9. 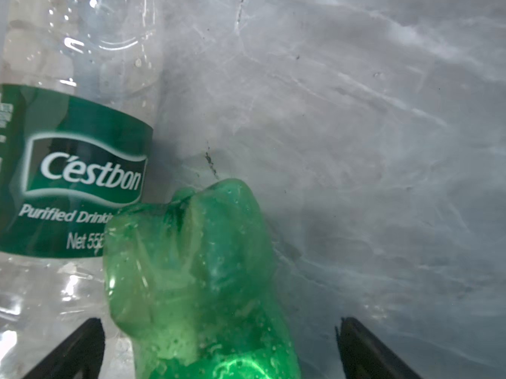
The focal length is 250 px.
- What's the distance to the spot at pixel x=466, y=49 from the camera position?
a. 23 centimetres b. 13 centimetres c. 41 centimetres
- b. 13 centimetres
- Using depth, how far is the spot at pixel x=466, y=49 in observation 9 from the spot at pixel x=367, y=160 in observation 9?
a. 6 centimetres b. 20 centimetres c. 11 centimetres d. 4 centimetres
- a. 6 centimetres
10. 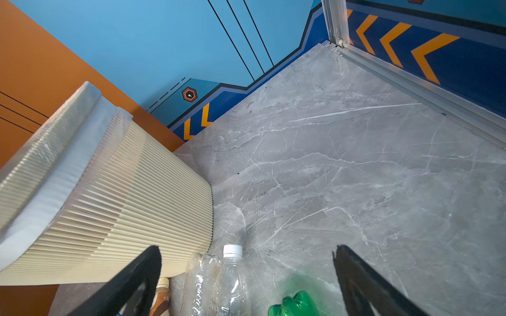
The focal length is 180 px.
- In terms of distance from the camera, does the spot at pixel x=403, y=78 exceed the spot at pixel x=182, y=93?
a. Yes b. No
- b. No
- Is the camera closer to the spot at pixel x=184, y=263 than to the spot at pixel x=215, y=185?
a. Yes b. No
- a. Yes
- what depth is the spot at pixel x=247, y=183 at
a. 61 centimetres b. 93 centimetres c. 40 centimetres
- c. 40 centimetres
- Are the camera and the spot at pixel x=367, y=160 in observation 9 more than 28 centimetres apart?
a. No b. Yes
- a. No
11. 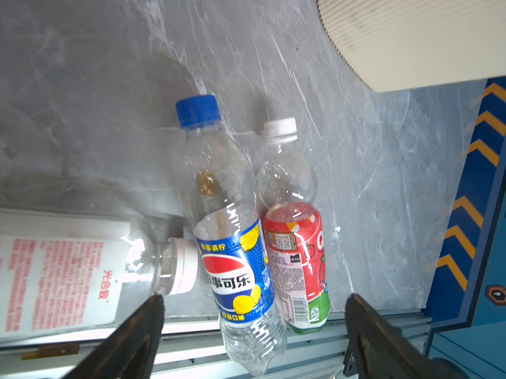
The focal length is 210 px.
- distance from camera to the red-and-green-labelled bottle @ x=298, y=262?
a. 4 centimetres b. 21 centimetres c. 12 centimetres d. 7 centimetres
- b. 21 centimetres
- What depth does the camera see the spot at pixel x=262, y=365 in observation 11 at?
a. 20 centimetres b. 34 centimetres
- a. 20 centimetres
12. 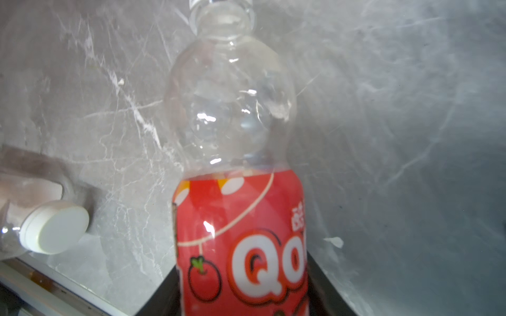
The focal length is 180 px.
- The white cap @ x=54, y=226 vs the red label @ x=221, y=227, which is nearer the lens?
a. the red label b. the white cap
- a. the red label
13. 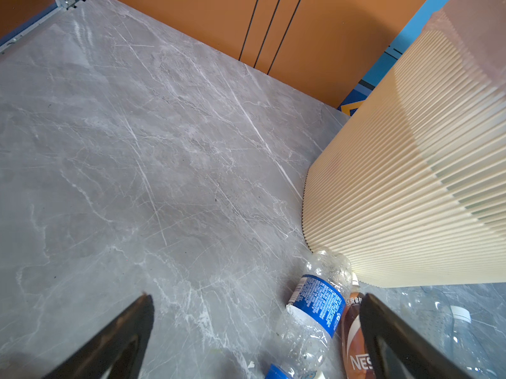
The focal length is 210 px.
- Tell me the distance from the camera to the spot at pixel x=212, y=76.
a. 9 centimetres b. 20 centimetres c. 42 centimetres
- c. 42 centimetres
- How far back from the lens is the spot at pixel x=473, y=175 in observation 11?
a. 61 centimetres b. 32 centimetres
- a. 61 centimetres
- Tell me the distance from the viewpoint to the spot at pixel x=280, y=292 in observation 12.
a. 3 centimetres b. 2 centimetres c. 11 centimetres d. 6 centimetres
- d. 6 centimetres
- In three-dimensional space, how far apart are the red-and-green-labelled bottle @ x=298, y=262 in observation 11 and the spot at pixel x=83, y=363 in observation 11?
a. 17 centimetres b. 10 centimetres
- a. 17 centimetres
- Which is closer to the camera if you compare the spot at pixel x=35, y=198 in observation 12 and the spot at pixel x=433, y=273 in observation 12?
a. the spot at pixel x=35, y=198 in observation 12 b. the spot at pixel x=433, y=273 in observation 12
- b. the spot at pixel x=433, y=273 in observation 12
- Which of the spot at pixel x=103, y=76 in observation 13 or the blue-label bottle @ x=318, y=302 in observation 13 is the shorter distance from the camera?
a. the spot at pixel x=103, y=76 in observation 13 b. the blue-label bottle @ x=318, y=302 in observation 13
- b. the blue-label bottle @ x=318, y=302 in observation 13
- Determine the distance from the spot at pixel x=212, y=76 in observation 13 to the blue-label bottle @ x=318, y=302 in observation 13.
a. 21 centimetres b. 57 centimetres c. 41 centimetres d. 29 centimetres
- c. 41 centimetres
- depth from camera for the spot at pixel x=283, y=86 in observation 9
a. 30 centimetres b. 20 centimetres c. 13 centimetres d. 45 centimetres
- c. 13 centimetres
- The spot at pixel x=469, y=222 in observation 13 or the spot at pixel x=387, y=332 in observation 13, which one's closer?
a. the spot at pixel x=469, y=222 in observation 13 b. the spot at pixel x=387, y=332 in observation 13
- b. the spot at pixel x=387, y=332 in observation 13
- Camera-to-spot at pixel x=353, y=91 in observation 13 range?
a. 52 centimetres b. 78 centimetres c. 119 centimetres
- a. 52 centimetres
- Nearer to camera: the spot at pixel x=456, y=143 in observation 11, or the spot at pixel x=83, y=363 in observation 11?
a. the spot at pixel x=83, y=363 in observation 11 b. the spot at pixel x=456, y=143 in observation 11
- a. the spot at pixel x=83, y=363 in observation 11
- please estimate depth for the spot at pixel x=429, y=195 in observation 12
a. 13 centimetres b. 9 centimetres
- a. 13 centimetres
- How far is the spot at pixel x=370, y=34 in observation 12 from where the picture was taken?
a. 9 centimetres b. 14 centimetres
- b. 14 centimetres
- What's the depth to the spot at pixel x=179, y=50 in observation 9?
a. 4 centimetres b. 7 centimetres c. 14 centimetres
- c. 14 centimetres
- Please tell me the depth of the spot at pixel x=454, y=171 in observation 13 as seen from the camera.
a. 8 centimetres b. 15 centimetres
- b. 15 centimetres
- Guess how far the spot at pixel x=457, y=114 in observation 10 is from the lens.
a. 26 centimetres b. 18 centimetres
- a. 26 centimetres
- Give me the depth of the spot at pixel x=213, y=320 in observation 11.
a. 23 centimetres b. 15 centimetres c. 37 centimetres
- a. 23 centimetres
